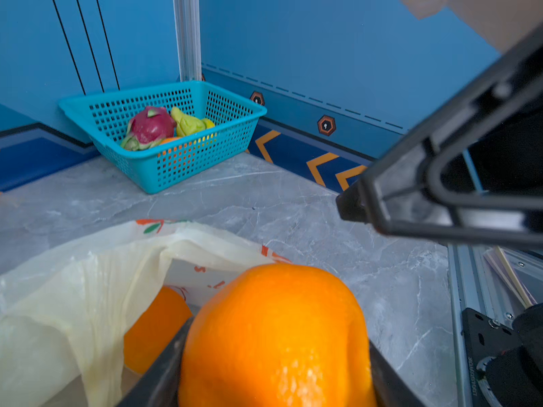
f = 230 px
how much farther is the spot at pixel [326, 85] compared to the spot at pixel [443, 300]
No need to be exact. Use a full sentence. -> From the camera, the spot at pixel [326, 85] is more distant than the spot at pixel [443, 300] by 14 centimetres.
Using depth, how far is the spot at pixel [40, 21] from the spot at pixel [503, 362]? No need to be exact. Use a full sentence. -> The actual distance between the spot at pixel [40, 21] and the spot at pixel [503, 362] is close to 79 centimetres.
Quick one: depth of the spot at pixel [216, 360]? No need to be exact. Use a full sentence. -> From where the picture was taken, the spot at pixel [216, 360] is about 6 centimetres away.
